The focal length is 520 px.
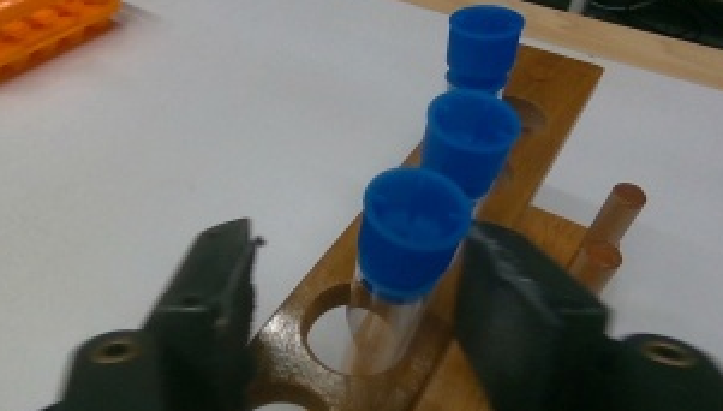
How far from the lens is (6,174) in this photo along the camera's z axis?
0.261 m

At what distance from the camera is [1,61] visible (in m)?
0.309

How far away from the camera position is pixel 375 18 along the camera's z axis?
396 millimetres

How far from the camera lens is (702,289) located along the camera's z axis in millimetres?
232

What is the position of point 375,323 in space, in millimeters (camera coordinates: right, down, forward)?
(2, 18, 78)

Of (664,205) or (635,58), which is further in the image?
(635,58)

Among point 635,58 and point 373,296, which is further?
point 635,58

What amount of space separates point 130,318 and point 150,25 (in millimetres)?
262

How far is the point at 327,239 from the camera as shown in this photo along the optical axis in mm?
241

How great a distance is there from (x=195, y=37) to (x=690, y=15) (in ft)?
6.139

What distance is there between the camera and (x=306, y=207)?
254 mm

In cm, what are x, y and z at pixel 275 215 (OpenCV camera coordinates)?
(-4.2, 0.5, 25.0)

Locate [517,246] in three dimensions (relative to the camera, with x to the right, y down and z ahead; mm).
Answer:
(25, 7, 88)

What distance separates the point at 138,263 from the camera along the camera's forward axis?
0.224 m

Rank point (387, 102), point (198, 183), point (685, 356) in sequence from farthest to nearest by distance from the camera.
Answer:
point (387, 102), point (198, 183), point (685, 356)

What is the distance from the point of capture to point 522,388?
0.076 m

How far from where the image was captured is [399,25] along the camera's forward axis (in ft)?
1.276

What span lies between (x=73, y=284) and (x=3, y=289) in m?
0.030

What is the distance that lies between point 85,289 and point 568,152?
0.251 m

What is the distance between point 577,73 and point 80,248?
0.216 metres

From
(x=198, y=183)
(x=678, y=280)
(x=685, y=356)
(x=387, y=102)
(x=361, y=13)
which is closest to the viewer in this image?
(x=685, y=356)

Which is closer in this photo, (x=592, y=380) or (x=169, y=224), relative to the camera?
(x=592, y=380)

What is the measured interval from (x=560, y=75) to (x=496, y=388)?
0.133 meters
